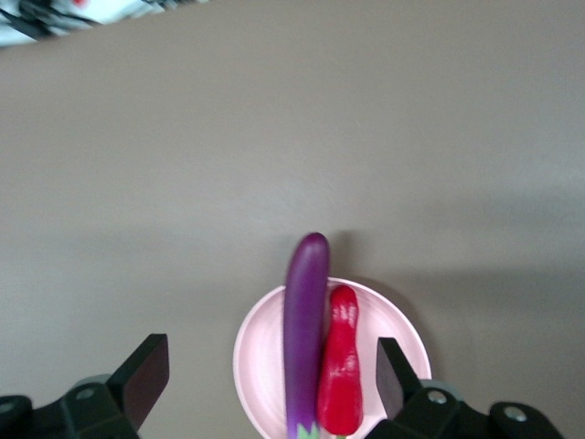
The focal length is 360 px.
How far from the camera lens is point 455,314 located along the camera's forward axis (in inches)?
13.51

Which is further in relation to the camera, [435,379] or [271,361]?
[271,361]

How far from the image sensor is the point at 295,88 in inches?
14.83

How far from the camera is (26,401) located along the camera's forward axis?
3.90 inches

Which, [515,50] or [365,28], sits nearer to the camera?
[515,50]

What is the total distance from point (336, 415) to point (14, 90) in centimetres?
56.8

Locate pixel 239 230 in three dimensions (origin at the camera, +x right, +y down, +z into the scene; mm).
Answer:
(-62, 8, 398)

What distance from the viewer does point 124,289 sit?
0.439 m

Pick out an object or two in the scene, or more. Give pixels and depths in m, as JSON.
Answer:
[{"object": "pink plate", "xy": [265, 366], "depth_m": 0.385}]

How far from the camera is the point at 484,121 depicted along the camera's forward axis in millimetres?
332

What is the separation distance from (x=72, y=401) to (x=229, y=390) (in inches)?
13.33

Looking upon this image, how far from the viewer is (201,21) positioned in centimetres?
40.3

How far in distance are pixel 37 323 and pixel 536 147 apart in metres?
0.627

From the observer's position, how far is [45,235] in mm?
468

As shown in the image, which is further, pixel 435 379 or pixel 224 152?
pixel 224 152

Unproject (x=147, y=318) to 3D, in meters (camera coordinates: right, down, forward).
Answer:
(-0.181, 0.117, 0.432)

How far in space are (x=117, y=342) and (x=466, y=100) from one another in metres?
0.484

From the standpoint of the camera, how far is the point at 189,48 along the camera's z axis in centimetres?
40.7
